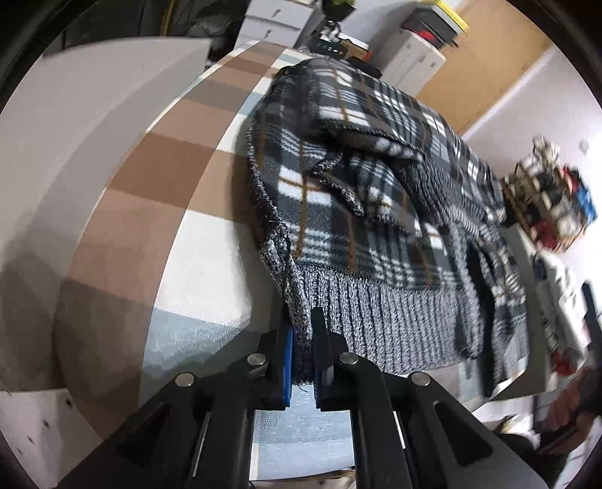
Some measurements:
1. Find the depth of the checked bedspread near <157, 176>. Tell me briefly.
It's 107 millimetres away.
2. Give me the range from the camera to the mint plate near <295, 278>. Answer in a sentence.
I'd need a view that shows the mint plate, and this one doesn't.
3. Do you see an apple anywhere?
nope
